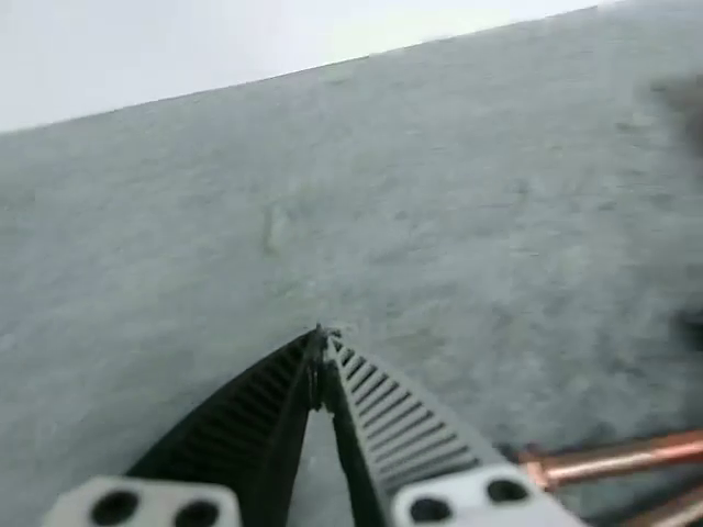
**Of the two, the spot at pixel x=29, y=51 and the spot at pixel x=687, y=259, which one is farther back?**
The spot at pixel x=29, y=51

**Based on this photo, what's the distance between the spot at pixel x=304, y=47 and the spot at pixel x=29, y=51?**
0.195 m

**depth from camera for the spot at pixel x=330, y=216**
0.266 m

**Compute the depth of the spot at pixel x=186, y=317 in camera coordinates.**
0.236 m

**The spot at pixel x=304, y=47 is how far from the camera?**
0.372 m

